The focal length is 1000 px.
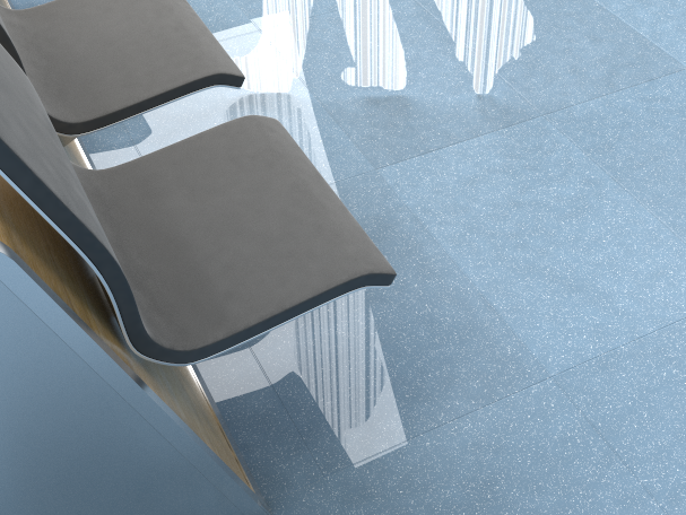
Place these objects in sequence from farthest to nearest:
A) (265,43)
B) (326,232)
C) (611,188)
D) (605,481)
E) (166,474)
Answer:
1. (265,43)
2. (611,188)
3. (605,481)
4. (326,232)
5. (166,474)

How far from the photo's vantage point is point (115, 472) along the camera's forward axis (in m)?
1.49

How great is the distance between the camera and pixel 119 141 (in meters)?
2.54

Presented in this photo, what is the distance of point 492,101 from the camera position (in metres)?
2.64

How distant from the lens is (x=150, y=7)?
2217mm

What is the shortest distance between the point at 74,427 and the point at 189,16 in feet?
3.68

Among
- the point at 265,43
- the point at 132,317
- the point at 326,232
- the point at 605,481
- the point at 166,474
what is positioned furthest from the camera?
the point at 265,43

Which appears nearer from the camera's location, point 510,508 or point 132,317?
point 132,317

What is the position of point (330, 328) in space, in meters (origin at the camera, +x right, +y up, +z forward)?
(-0.02, -0.14, 2.06)

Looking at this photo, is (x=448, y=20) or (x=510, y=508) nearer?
(x=510, y=508)

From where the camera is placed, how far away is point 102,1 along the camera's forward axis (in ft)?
7.42

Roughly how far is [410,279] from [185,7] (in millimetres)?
792

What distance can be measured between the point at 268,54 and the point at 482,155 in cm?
62

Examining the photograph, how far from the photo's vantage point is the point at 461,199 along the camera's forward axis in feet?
7.71

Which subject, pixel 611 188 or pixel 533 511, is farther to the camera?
pixel 611 188

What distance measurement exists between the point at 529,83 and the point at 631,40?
39cm

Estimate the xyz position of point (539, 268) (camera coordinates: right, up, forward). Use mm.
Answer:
(430, -24, 2175)

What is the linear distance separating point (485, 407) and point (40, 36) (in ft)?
4.04

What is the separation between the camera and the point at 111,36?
216 cm

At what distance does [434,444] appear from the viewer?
185 cm

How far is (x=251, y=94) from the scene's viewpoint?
2.69m

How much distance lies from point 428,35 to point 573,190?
30.6 inches

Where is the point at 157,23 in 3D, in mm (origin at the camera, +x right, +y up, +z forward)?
(-399, 507, 2170)
